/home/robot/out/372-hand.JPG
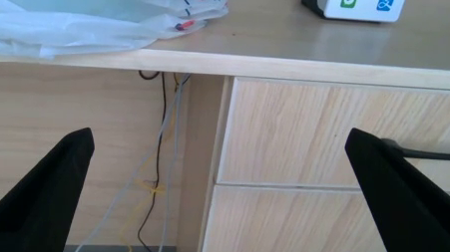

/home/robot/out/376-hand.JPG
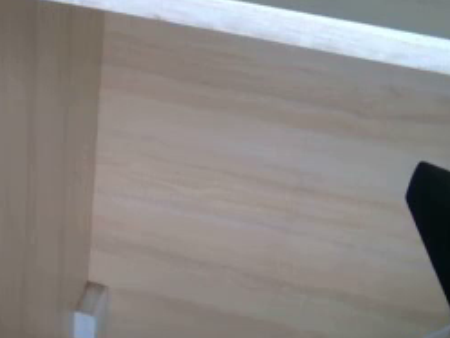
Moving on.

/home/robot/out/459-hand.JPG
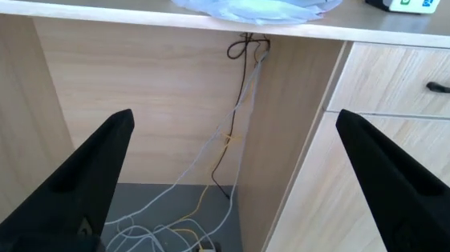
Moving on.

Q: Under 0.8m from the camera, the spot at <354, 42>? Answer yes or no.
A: yes
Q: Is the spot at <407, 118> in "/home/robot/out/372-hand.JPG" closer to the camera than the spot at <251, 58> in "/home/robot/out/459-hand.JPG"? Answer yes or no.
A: yes
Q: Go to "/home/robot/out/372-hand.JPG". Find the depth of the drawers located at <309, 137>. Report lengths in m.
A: 0.343m
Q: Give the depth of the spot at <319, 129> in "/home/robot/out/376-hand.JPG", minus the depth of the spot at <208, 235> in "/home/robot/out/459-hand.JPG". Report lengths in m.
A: -0.232m
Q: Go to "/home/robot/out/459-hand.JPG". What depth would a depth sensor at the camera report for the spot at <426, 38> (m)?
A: 0.403m
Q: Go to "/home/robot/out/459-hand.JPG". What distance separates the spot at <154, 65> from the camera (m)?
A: 0.889m
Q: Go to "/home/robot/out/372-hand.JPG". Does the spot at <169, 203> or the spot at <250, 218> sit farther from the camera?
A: the spot at <169, 203>
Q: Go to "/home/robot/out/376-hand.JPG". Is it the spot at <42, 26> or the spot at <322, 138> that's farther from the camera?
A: the spot at <322, 138>
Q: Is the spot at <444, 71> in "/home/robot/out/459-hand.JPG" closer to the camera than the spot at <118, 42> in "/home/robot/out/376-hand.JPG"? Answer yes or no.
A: yes
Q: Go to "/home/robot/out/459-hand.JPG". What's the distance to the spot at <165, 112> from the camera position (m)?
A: 1.005m
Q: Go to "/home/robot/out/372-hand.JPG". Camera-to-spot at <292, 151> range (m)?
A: 0.352m
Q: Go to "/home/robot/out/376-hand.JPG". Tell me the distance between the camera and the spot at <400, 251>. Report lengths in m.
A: 0.964m
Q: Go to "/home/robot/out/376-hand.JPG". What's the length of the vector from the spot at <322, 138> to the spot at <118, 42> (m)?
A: 0.318m
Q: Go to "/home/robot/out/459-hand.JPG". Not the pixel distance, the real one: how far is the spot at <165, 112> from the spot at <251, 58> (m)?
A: 0.385m
